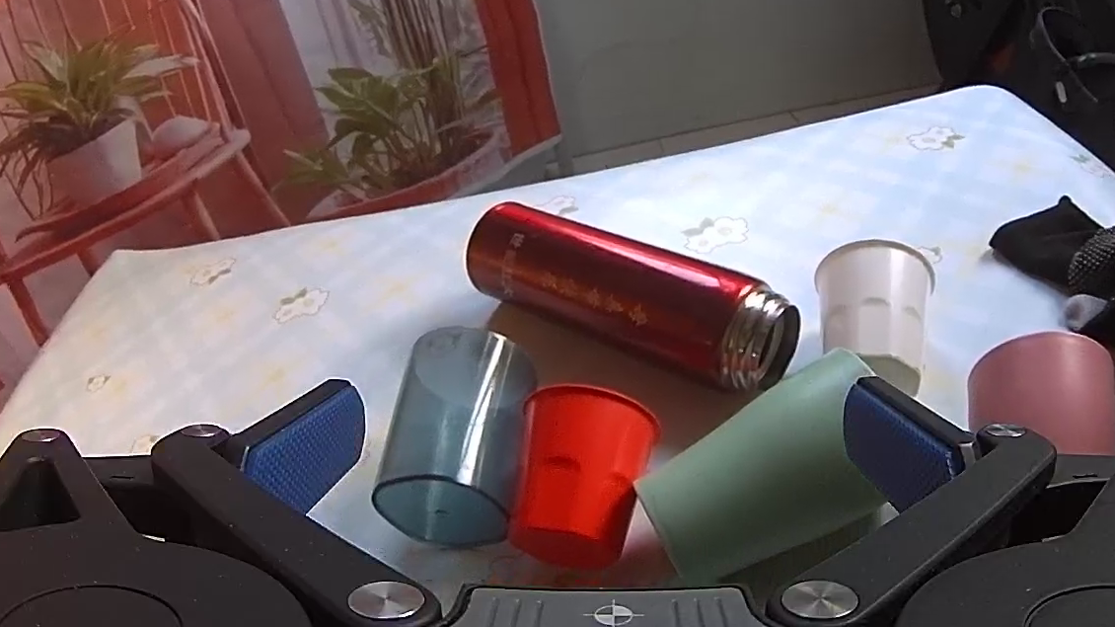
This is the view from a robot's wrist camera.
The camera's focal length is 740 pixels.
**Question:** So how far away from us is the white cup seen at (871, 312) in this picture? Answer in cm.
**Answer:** 33

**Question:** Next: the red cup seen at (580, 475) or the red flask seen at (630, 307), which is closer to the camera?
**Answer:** red cup

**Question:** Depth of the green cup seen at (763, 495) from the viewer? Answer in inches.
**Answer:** 10

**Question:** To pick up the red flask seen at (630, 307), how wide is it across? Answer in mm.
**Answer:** 57

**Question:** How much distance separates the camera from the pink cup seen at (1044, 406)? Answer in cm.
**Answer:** 25

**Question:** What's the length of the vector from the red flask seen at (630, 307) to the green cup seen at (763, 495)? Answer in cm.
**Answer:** 14

